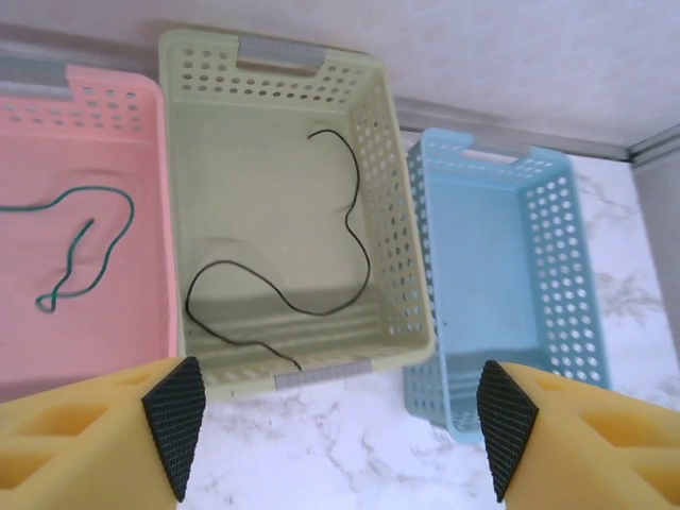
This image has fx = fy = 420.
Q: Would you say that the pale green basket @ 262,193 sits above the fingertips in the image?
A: Yep.
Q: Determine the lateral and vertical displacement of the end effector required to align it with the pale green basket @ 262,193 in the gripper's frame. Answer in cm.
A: The alignment correction needed for the pale green basket @ 262,193 in the gripper frame is 8.3 cm left and 7.8 cm down.
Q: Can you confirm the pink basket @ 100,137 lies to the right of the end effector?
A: nope
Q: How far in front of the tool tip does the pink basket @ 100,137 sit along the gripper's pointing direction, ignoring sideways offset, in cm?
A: 29.1 cm ahead.
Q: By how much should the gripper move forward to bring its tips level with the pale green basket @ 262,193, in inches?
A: Something like 12.7 in.
